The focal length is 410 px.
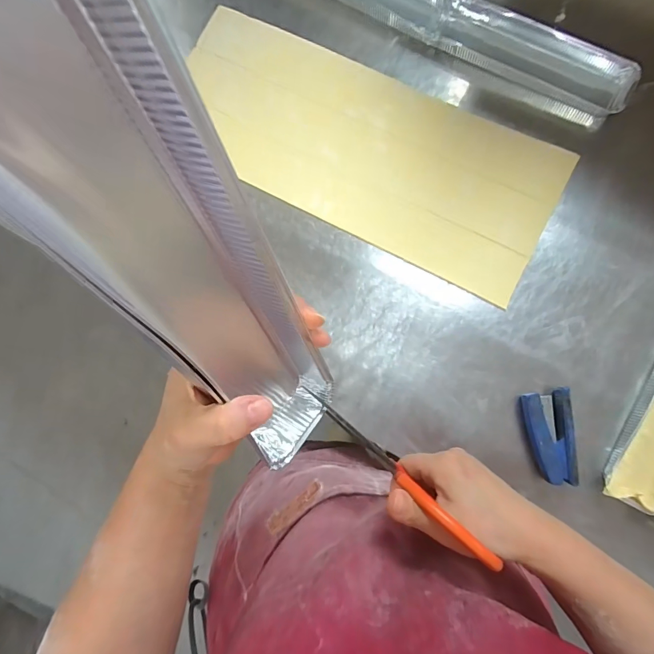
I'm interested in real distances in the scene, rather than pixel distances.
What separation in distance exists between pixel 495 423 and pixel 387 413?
0.472ft

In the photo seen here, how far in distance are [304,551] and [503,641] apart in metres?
0.163

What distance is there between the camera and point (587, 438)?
0.516 metres

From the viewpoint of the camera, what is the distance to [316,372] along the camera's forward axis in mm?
317

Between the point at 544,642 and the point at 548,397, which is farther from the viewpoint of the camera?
the point at 548,397

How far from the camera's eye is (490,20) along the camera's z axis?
582mm

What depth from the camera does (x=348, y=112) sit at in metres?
0.619

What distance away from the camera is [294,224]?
59.8cm

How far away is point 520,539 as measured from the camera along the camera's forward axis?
270 mm

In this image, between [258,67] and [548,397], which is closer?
[548,397]

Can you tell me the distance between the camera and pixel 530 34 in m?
0.569

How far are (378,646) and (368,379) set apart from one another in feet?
1.096

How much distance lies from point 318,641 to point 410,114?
0.636m

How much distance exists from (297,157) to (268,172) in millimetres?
50

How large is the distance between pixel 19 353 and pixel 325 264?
5.030 ft

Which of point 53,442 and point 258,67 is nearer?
point 258,67

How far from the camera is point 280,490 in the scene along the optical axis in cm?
46.4

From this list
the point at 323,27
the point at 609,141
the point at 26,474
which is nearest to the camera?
the point at 609,141

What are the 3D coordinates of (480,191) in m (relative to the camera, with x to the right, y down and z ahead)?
(0.226, -0.195, 0.583)

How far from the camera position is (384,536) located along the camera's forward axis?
31.8 cm

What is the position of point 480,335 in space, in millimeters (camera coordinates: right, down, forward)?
(211, 12, 540)

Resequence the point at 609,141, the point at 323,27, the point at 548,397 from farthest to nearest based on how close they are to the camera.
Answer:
the point at 323,27 > the point at 609,141 > the point at 548,397

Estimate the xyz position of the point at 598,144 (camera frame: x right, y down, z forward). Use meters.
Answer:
(0.392, -0.261, 0.569)
